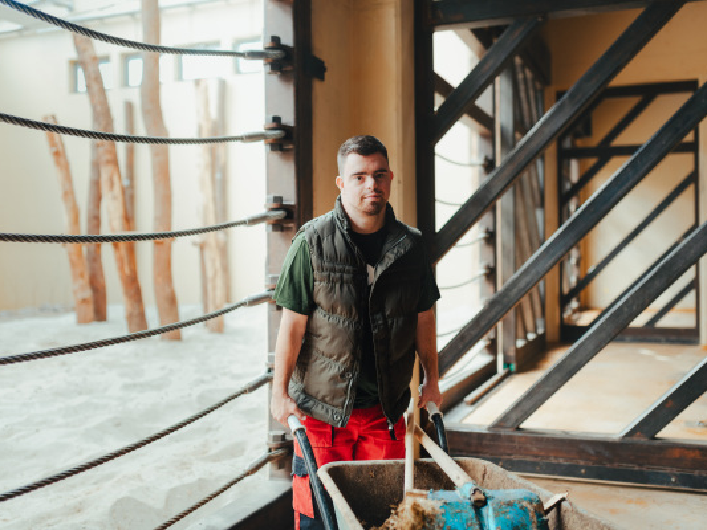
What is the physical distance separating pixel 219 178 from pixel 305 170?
27.0 feet

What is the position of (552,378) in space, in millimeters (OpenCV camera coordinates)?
(998, 569, 3339)

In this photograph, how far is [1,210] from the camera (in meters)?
13.3

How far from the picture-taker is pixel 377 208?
1980mm

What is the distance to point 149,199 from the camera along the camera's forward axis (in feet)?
42.3

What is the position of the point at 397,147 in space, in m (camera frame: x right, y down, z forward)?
(0.22, -0.58, 3.28)

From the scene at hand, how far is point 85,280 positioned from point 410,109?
7731mm

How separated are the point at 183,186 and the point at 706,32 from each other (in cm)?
908

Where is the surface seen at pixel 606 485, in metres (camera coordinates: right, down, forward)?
(1.21, 1.06, 3.18)

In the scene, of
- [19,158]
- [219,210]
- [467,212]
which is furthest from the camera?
[19,158]

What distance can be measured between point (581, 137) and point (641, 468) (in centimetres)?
724

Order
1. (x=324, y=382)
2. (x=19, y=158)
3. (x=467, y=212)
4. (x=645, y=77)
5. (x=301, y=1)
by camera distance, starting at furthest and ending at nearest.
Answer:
(x=19, y=158) → (x=645, y=77) → (x=467, y=212) → (x=301, y=1) → (x=324, y=382)

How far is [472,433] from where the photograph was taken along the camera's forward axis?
3.51 m

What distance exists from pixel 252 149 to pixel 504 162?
9342 millimetres

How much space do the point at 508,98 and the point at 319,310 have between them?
14.3ft

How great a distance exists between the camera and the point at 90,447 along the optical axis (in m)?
4.39

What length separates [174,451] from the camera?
436 cm

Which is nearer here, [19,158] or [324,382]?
[324,382]

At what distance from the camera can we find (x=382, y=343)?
2.07 metres

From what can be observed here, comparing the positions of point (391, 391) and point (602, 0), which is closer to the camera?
point (391, 391)

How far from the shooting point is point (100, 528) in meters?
3.12

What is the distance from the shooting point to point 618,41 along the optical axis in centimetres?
319

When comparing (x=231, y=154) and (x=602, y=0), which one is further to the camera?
(x=231, y=154)
